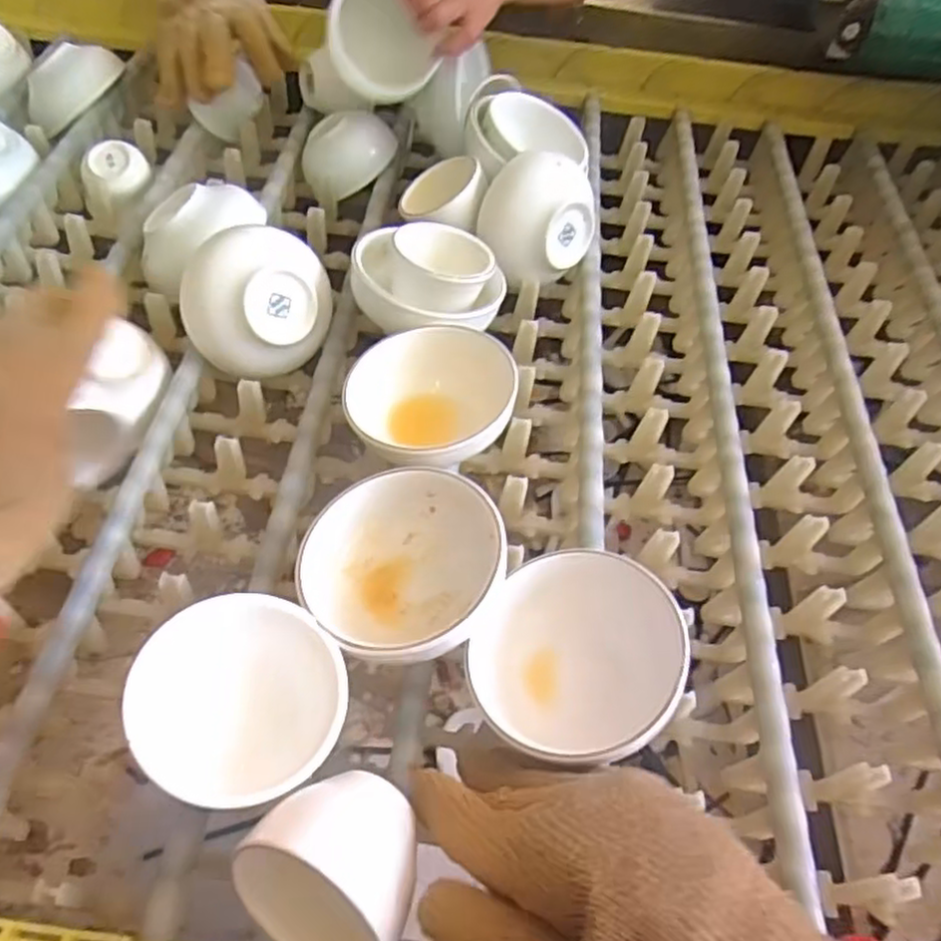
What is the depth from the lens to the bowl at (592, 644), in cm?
38.8
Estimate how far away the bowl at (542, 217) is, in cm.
60.9
